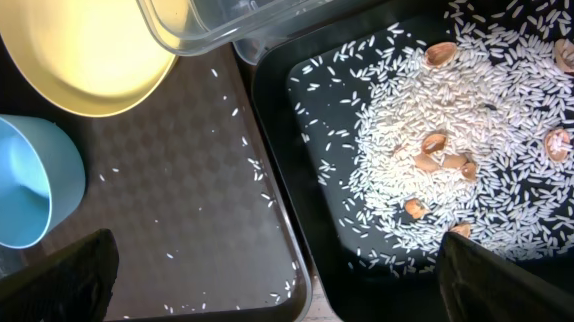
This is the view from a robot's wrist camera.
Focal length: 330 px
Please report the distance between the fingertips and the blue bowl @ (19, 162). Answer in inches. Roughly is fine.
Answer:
13
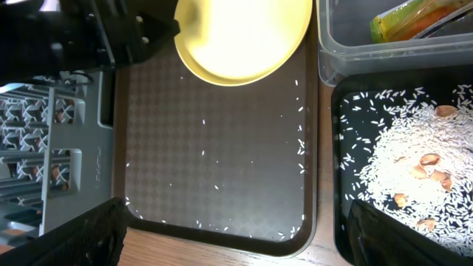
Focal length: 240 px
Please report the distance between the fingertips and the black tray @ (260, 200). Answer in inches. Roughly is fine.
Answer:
8
